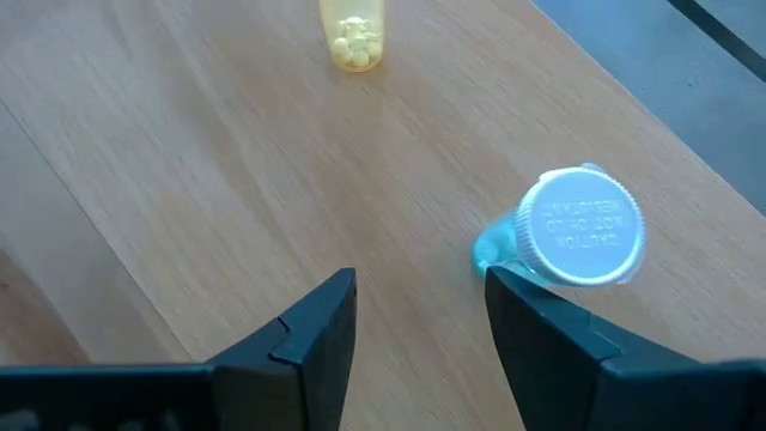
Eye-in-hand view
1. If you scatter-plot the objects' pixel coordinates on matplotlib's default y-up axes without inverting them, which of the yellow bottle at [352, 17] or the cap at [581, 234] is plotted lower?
the yellow bottle
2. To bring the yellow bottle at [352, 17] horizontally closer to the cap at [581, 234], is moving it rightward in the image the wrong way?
no
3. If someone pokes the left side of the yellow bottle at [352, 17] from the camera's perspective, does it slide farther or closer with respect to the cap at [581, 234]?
closer
